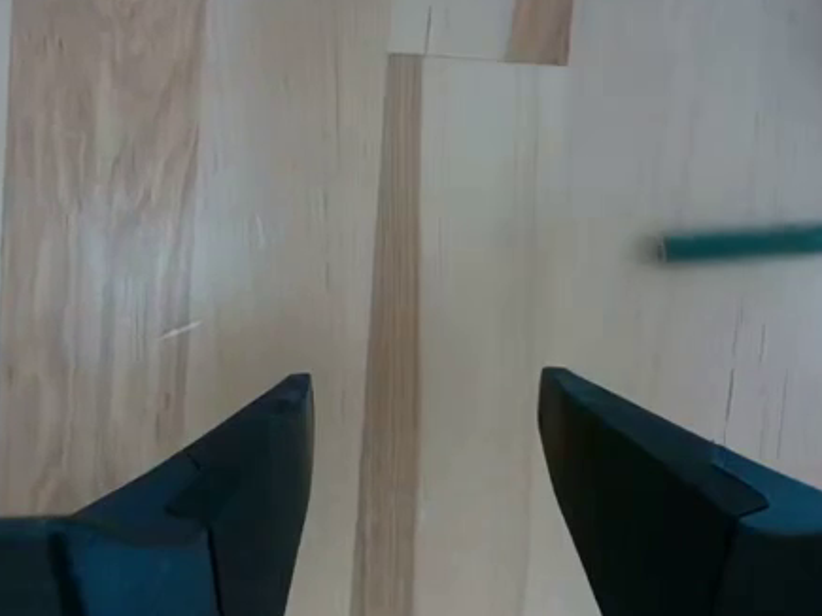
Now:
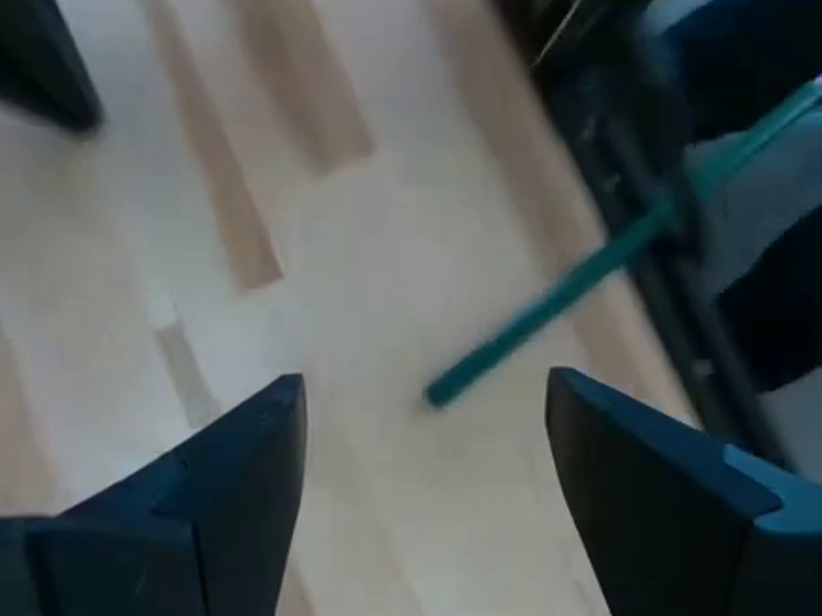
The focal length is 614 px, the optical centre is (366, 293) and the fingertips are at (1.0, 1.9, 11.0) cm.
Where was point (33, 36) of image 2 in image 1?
out of view
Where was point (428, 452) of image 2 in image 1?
[626, 307]
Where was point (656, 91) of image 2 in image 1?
out of view
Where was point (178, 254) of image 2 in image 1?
out of view
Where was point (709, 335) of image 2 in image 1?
out of view
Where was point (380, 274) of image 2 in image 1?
[676, 116]
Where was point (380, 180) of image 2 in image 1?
[736, 5]
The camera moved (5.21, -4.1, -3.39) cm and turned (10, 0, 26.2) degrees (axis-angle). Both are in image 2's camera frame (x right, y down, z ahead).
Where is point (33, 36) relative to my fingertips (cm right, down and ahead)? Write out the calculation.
In image 1: out of view, so can't triangulate
Depth ~ 16.4 cm
Right of the camera = (x - centre x) * depth / focal length = (33 - 366) * 16.4 / 614 = -8.9 cm
Down from the camera = (y - centre y) * depth / focal length = (36 - 293) * 16.4 / 614 = -6.9 cm
From the fingertips = (right, down, depth) - fingertips = (-8.9, -6.9, 16.4) - (1.0, 1.9, 11.0) = (-9.9, -8.8, 5.4) cm
Between the fingers? no
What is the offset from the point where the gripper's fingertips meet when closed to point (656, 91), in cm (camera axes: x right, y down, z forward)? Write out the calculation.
In image 1: out of view, so can't triangulate
Depth ~ 17.0 cm
Right of the camera = (x - centre x) * depth / focal length = (656 - 366) * 17.0 / 614 = 8.0 cm
Down from the camera = (y - centre y) * depth / focal length = (91 - 293) * 17.0 / 614 = -5.6 cm
From the fingertips = (right, down, depth) - fingertips = (8.0, -5.6, 17.0) - (1.0, 1.9, 11.0) = (7.0, -7.5, 6.0) cm
Between the fingers? no
